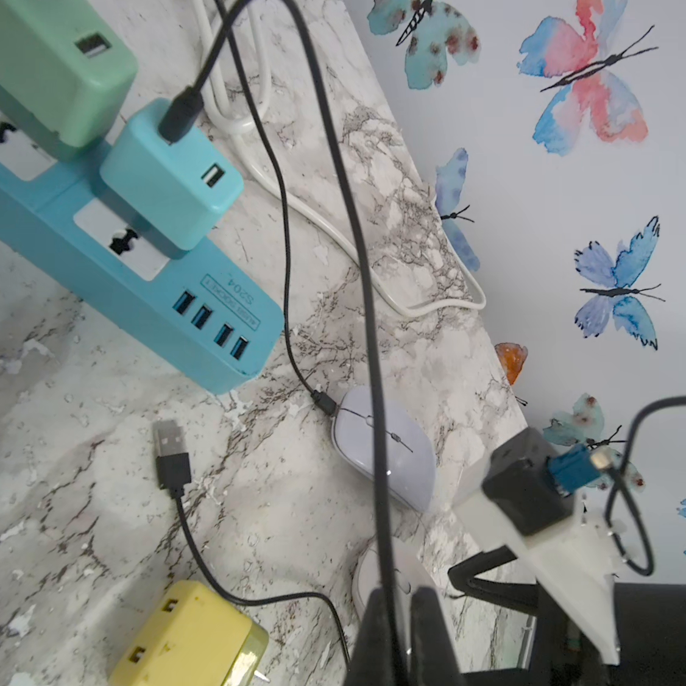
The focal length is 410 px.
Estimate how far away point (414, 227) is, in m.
0.442
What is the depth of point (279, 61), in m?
0.330
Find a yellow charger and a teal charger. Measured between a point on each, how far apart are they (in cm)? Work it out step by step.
Yellow charger: pixel (186, 653), depth ≈ 16.2 cm
Teal charger: pixel (171, 184), depth ≈ 15.7 cm
Difference in the image plane ≈ 17.1 cm
Depth difference = 16.2 − 15.7 = 0.5 cm
Distance = √(difference in the image plane² + depth difference²) = √(17.1² + 0.5²) = 17.1 cm
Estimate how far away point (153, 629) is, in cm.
16.5
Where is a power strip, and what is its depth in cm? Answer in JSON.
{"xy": [55, 208], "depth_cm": 16.0}
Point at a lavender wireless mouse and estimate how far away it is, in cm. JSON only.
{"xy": [411, 467], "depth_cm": 31.9}
